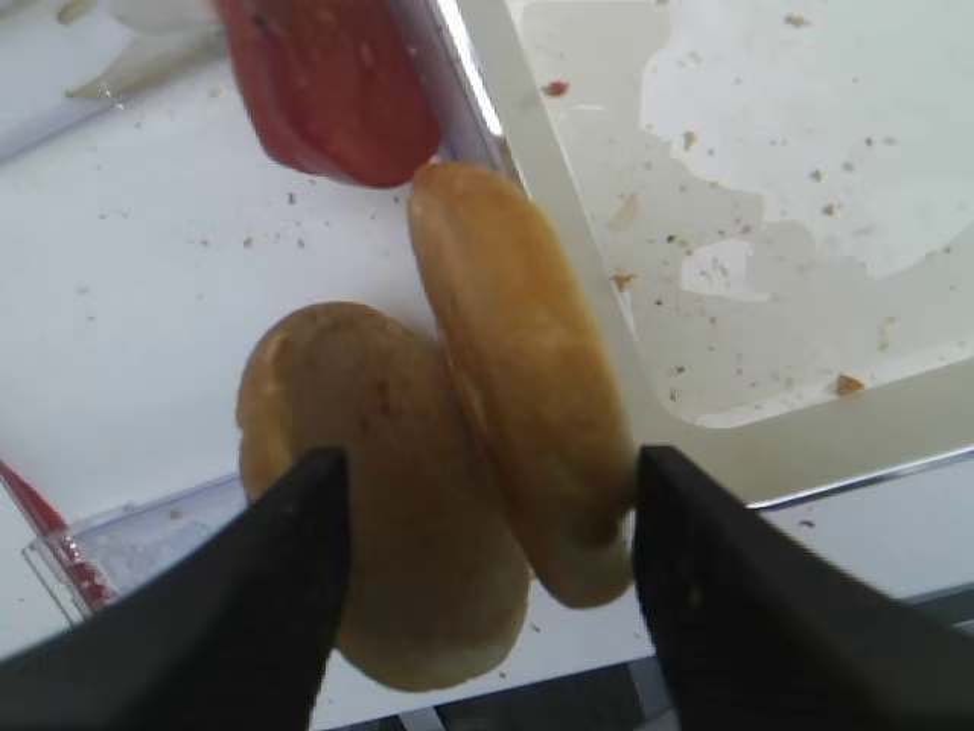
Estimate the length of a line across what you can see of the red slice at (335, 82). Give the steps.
Real span ≈ 3.5 cm
Edges: (249, 114), (409, 55)
Span in pixels = √((409 - 249)² + (114 - 55)²) = 171 px
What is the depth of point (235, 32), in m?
0.128
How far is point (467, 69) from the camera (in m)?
0.152
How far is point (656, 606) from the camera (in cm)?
10.9
